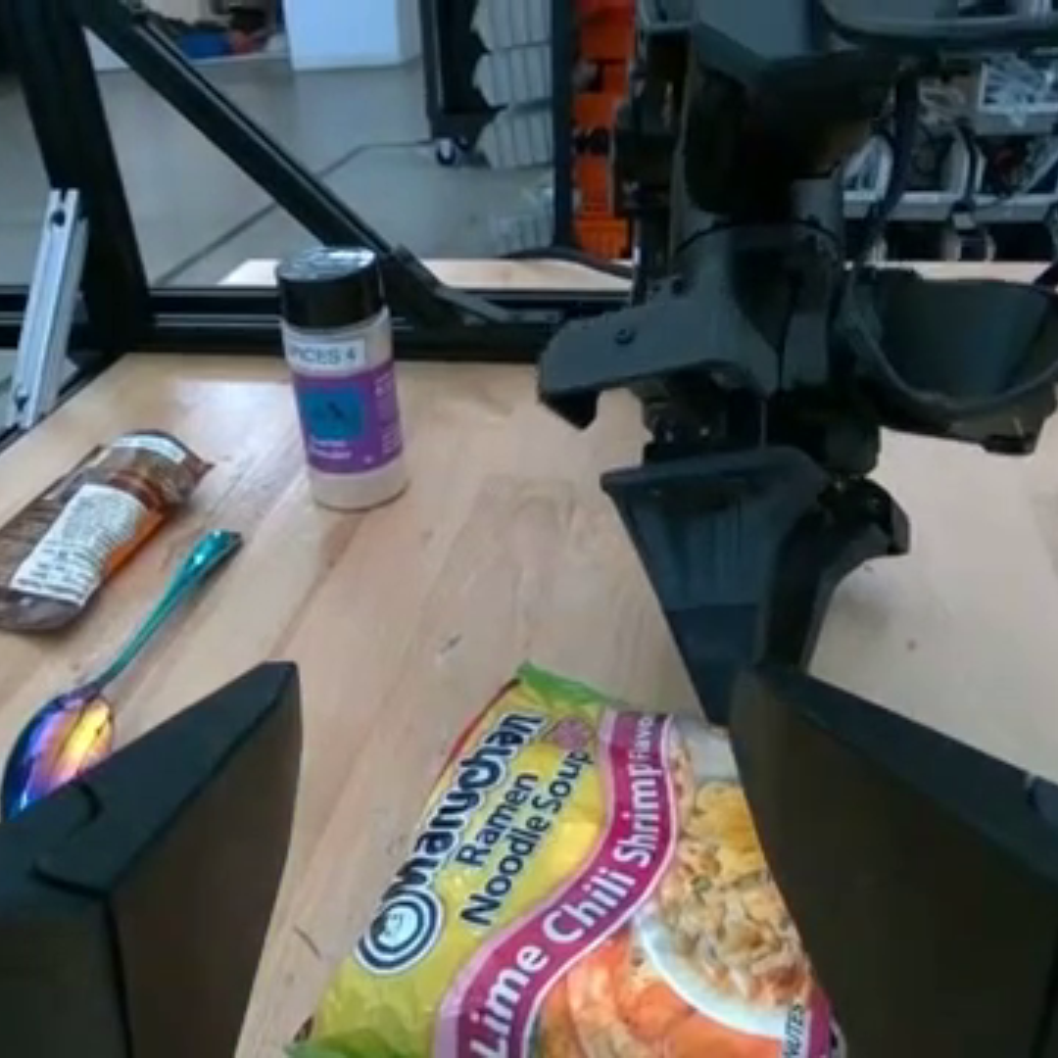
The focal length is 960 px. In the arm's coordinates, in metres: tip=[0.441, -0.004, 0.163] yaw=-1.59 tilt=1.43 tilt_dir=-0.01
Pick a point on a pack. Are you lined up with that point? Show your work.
Pack: at (609, 883)
Where the gripper would land if lowered straight down: below the image
Gap right in the image ≈ 0.026 m
Gap up in the image ≈ 0.071 m
Image right, in the arm's axes = (cos(yaw), sin(yaw)) = (cos(-1.59), sin(-1.59)) = (-0.019, -1.000)
Image up, in the arm's axes = (-sin(yaw), cos(yaw)) = (1.000, -0.019)
Move = gap right · image right + gap up · image up = 0.026 · (-0.019, -1.000) + 0.071 · (1.000, -0.019) = (0.071, -0.027) m
New position = tip + move = (0.441, -0.004) + (0.071, -0.027) = (0.512, -0.031) m
Length of the move = √(0.071² + (-0.027)²) = 0.076 m
Lined up (within 0.02 m)? 0.076 ≥ 0.02, so no
